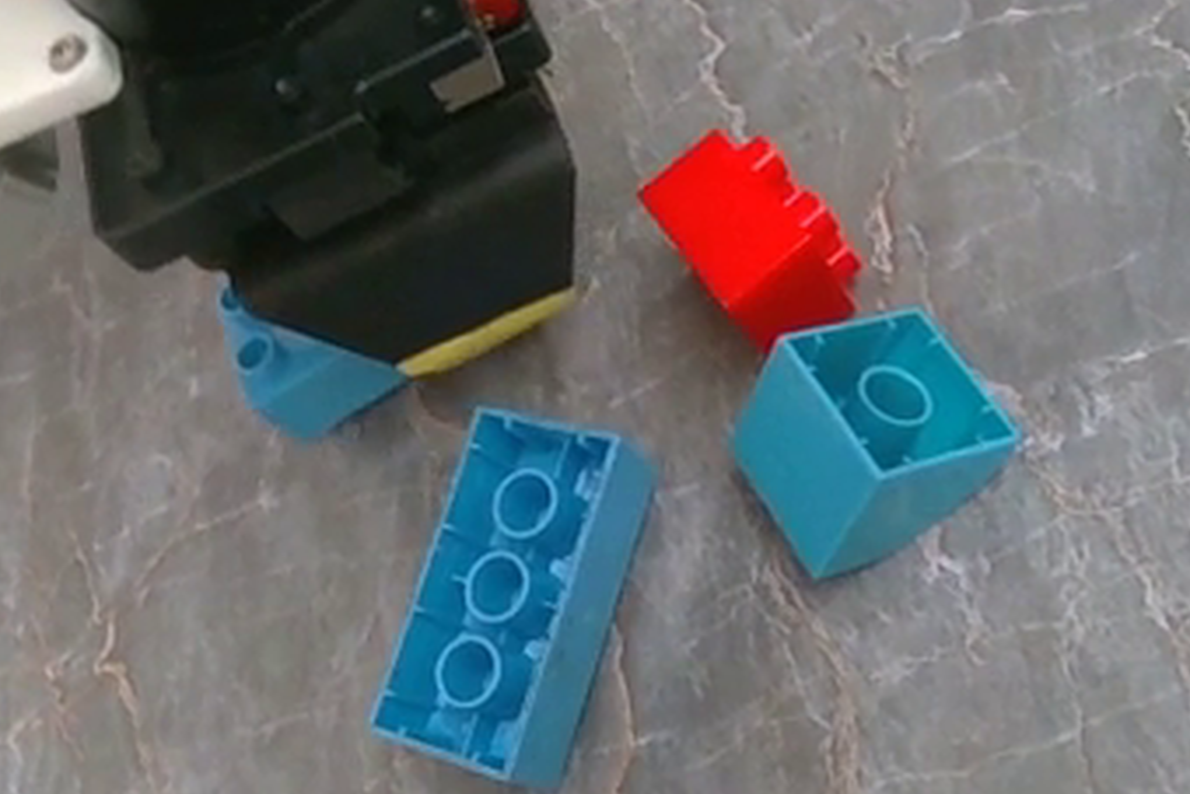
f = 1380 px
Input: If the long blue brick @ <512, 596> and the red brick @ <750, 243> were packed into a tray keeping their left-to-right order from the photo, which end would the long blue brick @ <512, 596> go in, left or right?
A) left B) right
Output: A
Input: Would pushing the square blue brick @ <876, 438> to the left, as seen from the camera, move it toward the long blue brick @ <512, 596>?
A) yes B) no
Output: A
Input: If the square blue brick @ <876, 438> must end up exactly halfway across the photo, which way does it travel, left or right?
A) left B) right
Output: A
